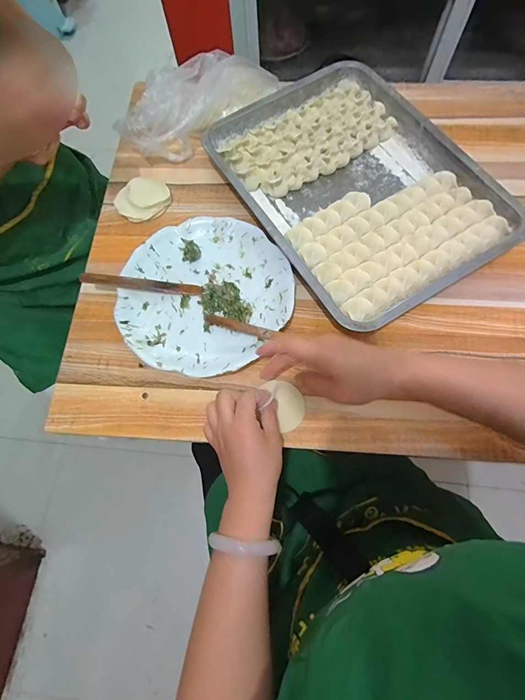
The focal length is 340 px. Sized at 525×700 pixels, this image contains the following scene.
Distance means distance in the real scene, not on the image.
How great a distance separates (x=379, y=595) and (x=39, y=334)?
1.970 feet

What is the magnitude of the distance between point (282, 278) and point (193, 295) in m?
0.117

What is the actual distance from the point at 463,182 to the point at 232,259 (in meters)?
0.341

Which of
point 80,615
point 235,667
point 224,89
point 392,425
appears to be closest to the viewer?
point 235,667

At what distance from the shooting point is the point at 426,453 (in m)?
0.375

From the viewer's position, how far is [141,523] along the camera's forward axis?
1.116 meters

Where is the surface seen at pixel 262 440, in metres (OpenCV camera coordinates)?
(0.000, 0.089, 0.334)

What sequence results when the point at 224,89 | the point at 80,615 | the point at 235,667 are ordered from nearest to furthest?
the point at 235,667 < the point at 224,89 < the point at 80,615

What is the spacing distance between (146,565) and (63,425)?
0.917 m

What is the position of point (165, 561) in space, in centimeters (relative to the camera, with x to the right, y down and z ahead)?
(-31.7, 69.2, 111.7)

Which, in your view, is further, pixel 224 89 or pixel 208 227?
pixel 224 89

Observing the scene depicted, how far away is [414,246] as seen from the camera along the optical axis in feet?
1.430

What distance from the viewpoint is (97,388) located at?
41.7cm

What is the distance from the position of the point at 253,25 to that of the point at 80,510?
4.399 ft

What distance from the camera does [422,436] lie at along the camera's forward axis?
38.4cm

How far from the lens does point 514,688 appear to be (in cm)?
15.5

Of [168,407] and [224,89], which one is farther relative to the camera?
[224,89]

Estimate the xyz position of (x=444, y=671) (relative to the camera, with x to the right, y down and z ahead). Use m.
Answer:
(0.092, 0.162, 0.172)

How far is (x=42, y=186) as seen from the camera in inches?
20.87

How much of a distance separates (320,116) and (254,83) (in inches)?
4.72

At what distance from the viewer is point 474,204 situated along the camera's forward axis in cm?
44.7

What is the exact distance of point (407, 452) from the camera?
37.6cm
